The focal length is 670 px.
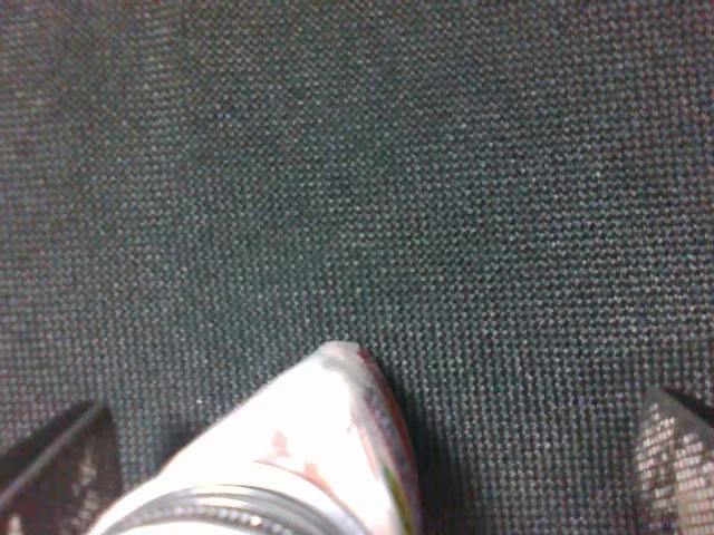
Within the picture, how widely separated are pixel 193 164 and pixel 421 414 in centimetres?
7.0

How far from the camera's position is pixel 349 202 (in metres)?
0.14

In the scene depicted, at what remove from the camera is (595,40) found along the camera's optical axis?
135mm

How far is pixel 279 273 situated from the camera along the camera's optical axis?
0.460ft

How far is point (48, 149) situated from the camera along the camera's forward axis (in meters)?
0.15

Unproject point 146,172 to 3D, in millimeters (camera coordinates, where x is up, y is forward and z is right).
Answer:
(21, 144, -44)

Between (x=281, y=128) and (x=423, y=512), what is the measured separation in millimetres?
83

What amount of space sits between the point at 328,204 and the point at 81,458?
2.67 inches

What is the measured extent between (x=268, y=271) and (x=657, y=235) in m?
0.08

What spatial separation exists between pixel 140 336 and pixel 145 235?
0.84 inches

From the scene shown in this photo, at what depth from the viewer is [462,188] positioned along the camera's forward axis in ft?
0.45

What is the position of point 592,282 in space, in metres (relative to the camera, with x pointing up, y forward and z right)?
(-0.002, 0.134, 0.047)

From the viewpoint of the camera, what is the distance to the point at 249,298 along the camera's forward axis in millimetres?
141

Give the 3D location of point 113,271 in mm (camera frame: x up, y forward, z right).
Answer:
(0, 144, -51)

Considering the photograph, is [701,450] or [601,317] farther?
[601,317]

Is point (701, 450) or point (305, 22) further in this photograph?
point (305, 22)

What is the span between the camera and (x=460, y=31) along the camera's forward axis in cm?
13.7

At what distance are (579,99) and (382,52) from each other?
0.04 meters

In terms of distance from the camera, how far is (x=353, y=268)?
0.14 metres

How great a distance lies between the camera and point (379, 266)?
13.8cm
